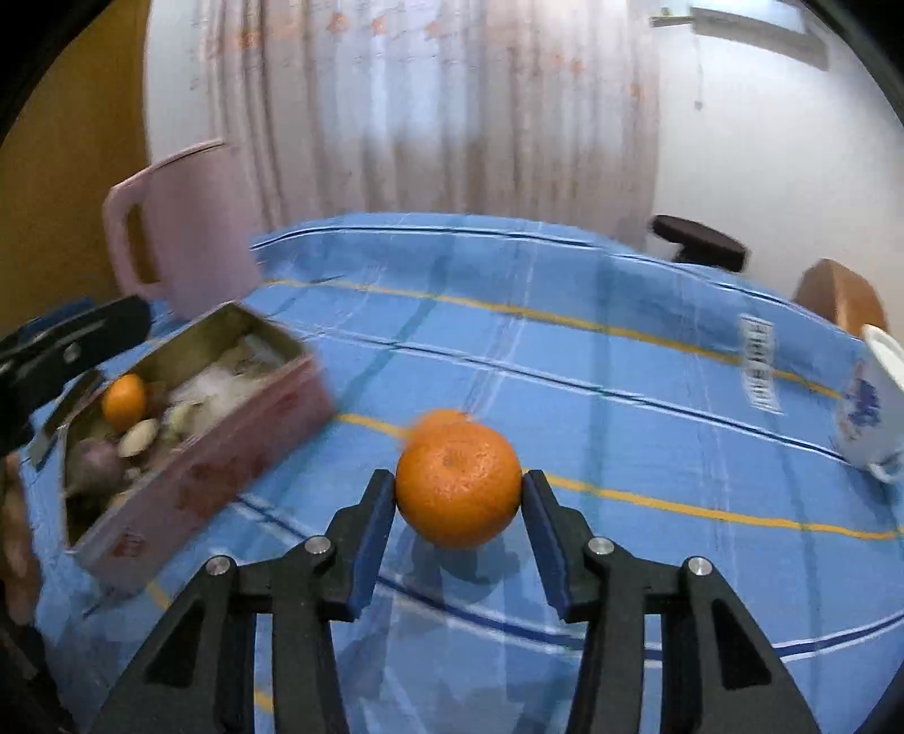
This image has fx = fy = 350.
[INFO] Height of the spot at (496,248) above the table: 40 mm
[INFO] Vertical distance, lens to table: 147 mm
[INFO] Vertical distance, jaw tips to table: 34 mm
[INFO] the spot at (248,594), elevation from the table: 73 mm
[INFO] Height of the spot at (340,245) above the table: 34 mm
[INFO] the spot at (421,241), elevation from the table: 40 mm
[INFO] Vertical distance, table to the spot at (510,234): 52 mm
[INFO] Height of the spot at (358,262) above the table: 19 mm
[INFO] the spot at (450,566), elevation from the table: 0 mm
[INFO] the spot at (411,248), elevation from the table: 33 mm
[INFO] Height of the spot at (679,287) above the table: 44 mm
